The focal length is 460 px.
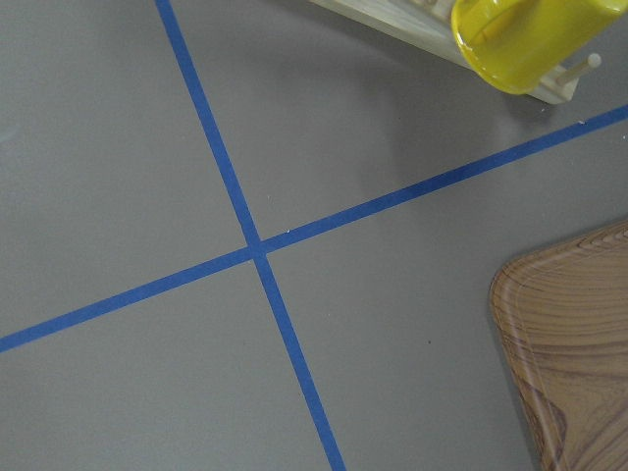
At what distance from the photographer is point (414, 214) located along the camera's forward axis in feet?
1.123

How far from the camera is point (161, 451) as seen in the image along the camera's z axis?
33.6 centimetres

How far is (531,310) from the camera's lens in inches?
13.08

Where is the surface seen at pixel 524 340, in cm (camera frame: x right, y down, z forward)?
(15.4, 7.6, 33.2)

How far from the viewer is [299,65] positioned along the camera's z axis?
33.8 cm

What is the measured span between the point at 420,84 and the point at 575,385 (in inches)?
9.85

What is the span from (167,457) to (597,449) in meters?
0.318

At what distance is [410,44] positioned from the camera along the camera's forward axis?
0.341 meters

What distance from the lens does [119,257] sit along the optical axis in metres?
0.333

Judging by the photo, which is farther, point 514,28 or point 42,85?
point 42,85

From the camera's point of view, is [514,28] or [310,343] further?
[310,343]

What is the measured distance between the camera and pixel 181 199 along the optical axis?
335 mm

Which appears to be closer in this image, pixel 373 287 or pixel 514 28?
pixel 514 28

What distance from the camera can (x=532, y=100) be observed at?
1.135 feet

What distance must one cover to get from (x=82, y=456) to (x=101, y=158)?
8.65 inches

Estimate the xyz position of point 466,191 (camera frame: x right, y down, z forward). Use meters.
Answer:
(0.115, -0.034, 0.344)

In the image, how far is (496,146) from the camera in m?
0.345

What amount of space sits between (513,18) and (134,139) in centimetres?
26.0

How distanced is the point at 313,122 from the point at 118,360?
227mm

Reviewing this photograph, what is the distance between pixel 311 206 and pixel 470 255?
0.126m

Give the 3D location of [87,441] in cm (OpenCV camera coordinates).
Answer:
(-16.6, 15.0, 33.4)
